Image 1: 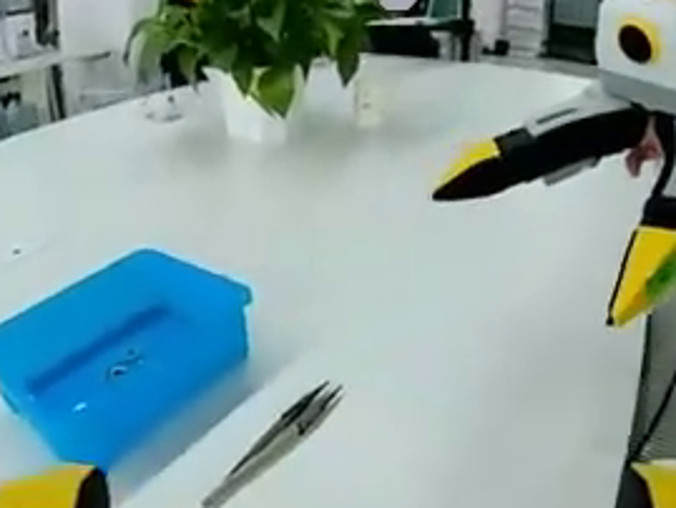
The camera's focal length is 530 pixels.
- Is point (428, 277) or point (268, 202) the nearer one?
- point (428, 277)
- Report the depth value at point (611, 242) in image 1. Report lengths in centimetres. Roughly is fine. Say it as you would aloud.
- fifty-two centimetres
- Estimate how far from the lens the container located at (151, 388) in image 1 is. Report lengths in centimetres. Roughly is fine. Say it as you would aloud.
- thirty centimetres
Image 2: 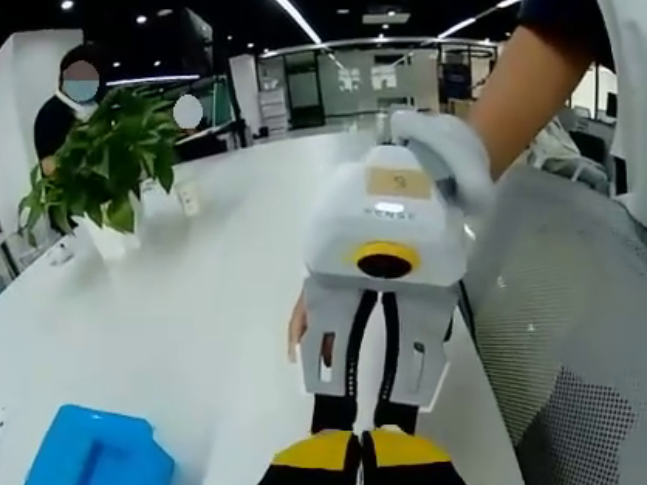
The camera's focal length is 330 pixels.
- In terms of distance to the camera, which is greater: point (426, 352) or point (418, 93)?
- point (418, 93)
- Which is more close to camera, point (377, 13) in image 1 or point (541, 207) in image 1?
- point (541, 207) in image 1
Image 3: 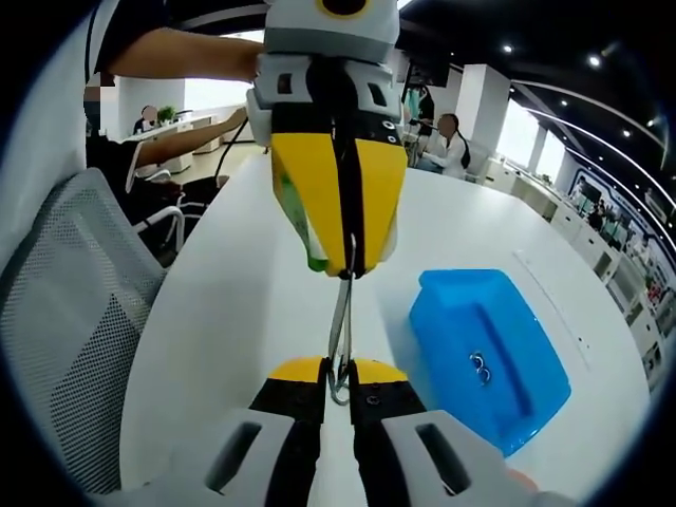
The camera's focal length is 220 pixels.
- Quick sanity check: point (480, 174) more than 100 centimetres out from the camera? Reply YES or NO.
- YES
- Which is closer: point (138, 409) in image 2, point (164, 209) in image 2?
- point (138, 409) in image 2
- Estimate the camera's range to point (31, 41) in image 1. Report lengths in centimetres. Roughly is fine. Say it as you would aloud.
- two hundred eighty-four centimetres
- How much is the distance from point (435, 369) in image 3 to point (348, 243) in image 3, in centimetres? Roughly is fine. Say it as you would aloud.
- fifteen centimetres
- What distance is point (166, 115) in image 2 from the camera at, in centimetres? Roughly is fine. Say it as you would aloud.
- sixty centimetres
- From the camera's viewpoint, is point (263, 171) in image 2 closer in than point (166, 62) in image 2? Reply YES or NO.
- YES
